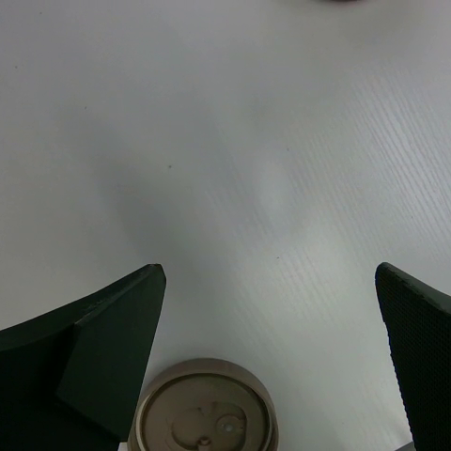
> How far across, left or right, is the brown lid from the jaws? Measure in centimetres. Leave out the unit. Count left as positive.
4.6
